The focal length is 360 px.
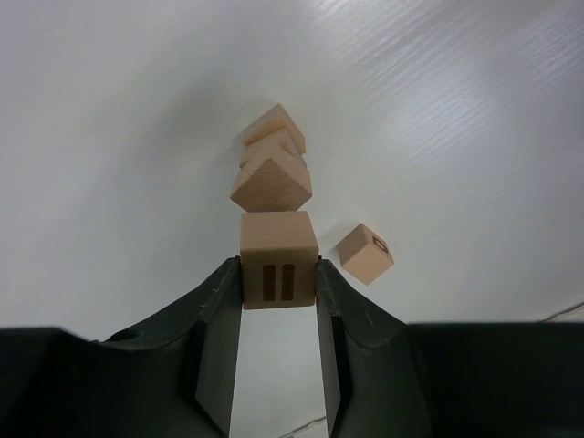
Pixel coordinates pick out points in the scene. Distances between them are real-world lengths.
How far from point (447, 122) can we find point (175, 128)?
0.617 ft

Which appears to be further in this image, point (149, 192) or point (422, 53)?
point (149, 192)

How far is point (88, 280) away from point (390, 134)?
11.06 inches

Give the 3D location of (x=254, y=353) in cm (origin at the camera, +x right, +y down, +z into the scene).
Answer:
(-4.2, 13.7, 36.5)

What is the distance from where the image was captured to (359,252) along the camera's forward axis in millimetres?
267

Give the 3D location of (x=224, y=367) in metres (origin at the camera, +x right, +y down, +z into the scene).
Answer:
(-0.021, 0.045, 0.107)

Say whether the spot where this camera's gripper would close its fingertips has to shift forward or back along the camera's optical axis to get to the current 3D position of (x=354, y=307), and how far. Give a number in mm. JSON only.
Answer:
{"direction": "back", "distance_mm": 60}

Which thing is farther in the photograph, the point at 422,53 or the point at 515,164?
the point at 515,164

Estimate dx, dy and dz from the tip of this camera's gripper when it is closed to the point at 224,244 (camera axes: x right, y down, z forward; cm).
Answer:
(-5.2, 0.2, 14.7)

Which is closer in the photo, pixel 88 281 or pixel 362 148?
pixel 362 148

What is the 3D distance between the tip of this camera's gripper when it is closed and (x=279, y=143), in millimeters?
75

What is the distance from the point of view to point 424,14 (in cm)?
21.3

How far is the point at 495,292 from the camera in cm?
32.9

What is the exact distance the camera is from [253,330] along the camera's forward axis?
1.142 feet

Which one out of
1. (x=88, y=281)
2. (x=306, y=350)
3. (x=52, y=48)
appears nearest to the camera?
(x=52, y=48)

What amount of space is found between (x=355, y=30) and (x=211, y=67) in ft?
0.30

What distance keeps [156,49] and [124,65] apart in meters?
0.02

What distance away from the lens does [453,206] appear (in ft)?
0.92

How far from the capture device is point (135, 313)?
1.095 ft

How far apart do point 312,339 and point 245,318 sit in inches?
2.85

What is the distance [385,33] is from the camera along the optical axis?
0.715 feet

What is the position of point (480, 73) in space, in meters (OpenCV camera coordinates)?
(0.120, -0.095, 0.231)

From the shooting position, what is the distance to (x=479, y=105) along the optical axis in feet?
0.79

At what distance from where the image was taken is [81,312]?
1.092 ft

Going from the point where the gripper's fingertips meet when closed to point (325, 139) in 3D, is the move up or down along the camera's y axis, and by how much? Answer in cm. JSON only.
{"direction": "up", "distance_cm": 7.5}

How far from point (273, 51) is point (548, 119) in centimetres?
19.5

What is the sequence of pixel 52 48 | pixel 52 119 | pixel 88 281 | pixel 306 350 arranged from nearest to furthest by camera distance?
1. pixel 52 48
2. pixel 52 119
3. pixel 88 281
4. pixel 306 350
